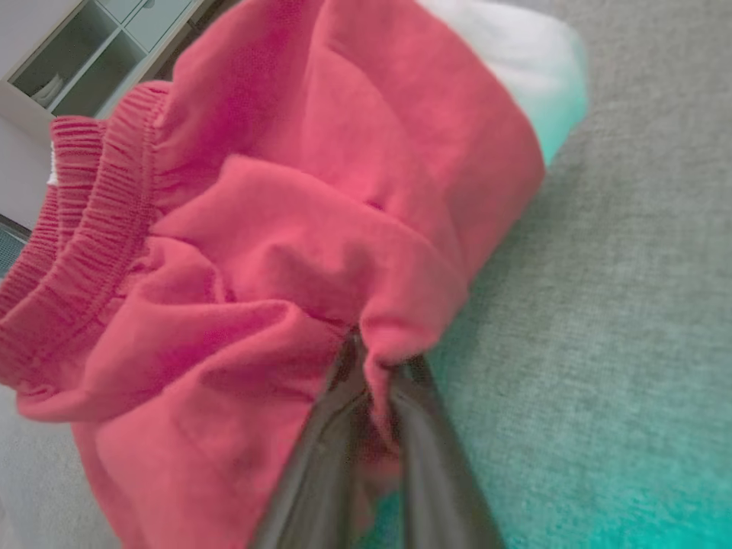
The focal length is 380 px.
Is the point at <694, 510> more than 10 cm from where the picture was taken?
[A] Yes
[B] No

[B]

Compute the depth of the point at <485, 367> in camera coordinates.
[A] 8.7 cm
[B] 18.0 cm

[A]

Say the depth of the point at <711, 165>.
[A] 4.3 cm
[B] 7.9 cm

[B]

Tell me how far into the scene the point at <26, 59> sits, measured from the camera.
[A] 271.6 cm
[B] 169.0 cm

[B]

